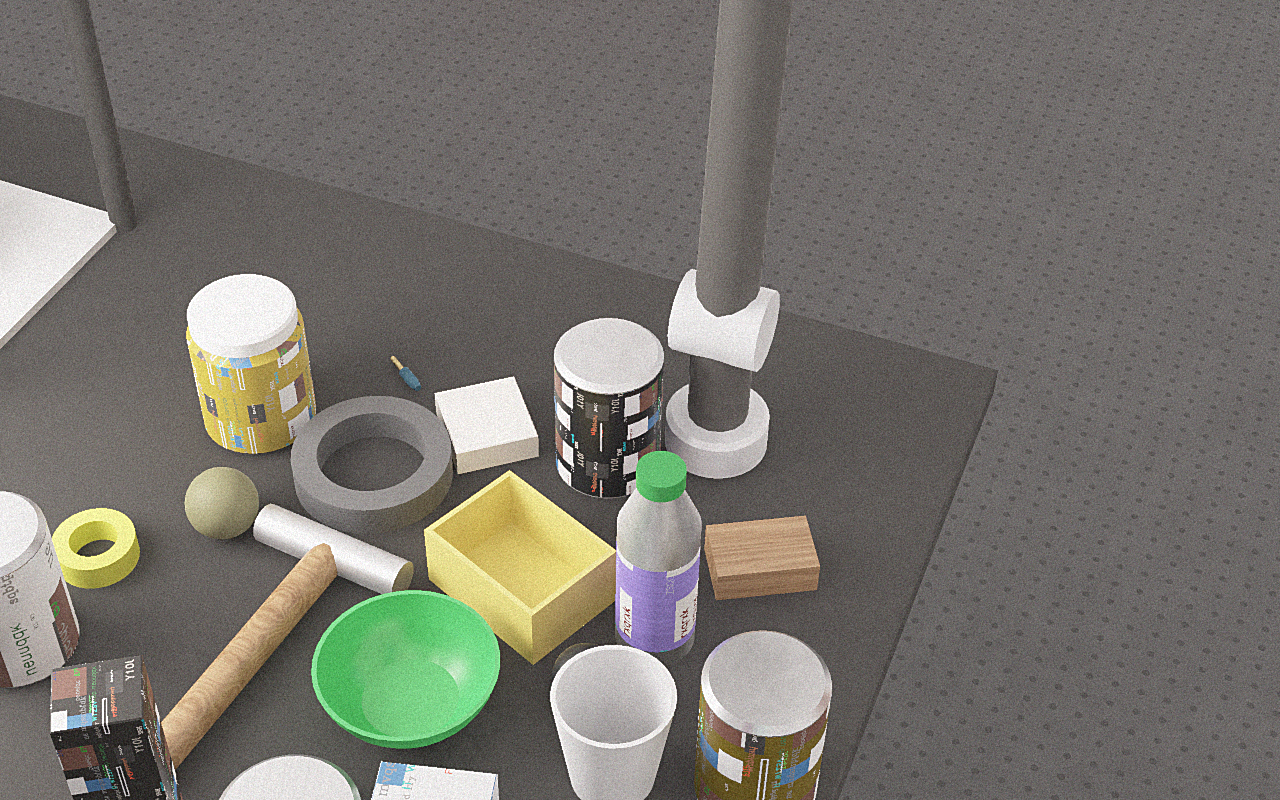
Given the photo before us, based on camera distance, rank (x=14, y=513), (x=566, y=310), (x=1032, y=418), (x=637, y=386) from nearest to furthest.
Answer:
1. (x=14, y=513)
2. (x=637, y=386)
3. (x=566, y=310)
4. (x=1032, y=418)

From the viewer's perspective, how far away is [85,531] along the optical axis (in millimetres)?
1218

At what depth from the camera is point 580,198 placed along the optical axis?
2546mm

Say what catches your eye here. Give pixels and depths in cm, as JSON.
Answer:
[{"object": "plug", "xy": [407, 375], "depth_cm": 133.8}]

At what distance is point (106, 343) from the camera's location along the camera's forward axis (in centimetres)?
136.9

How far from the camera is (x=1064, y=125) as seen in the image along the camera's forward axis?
269.4 cm

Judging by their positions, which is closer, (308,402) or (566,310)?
(308,402)

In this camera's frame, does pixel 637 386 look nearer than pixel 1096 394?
Yes

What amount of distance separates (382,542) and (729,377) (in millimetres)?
262

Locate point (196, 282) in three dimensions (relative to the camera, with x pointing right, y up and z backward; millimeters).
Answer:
(-349, 93, -1421)

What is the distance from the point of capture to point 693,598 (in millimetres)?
1133

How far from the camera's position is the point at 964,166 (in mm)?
2616

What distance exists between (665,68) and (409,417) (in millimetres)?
1599

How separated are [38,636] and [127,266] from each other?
1.339 ft

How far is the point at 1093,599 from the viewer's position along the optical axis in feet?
6.690

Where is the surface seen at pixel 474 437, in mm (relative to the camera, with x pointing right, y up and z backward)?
(-117, -26, -1274)

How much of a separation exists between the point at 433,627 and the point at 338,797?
0.475ft

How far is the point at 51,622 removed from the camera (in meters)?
1.119
